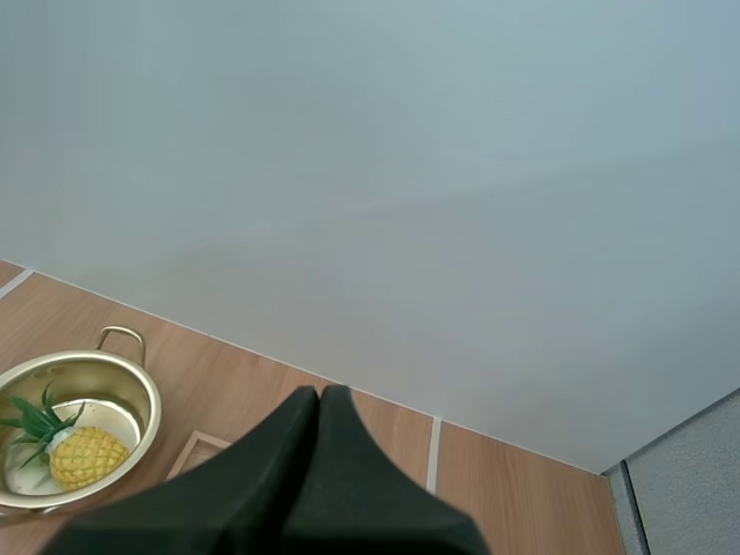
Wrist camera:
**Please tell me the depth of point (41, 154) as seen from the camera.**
approx. 484 millimeters

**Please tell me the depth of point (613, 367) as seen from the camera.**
approx. 505 millimeters

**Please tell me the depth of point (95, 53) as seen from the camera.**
approx. 392 millimeters

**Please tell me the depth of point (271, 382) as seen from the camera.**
approx. 609 millimeters

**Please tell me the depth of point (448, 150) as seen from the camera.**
approx. 382 millimeters

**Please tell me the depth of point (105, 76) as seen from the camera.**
approx. 405 millimeters

